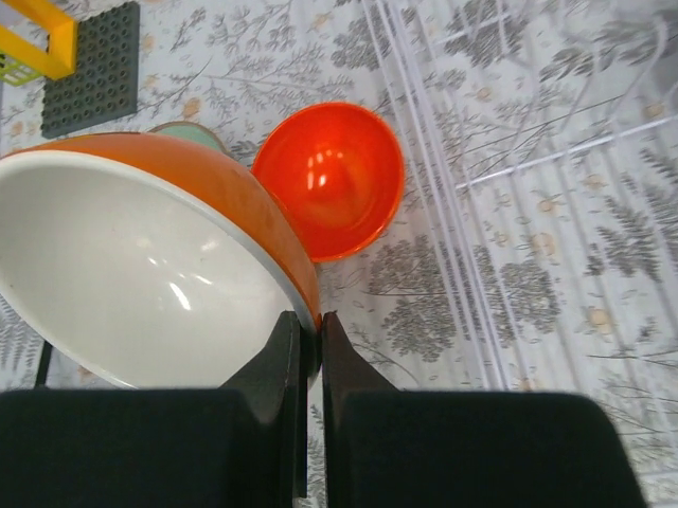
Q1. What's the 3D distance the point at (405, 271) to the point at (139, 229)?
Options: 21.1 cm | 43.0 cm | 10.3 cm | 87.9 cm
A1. 21.1 cm

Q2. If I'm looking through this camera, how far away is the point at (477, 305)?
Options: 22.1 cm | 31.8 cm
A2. 31.8 cm

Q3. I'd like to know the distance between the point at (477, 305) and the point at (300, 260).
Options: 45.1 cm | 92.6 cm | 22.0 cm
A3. 22.0 cm

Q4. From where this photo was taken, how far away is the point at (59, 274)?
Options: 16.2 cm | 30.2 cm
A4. 16.2 cm

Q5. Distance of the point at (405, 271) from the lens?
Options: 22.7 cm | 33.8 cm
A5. 33.8 cm

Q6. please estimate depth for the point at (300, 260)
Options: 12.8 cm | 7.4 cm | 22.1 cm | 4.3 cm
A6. 12.8 cm

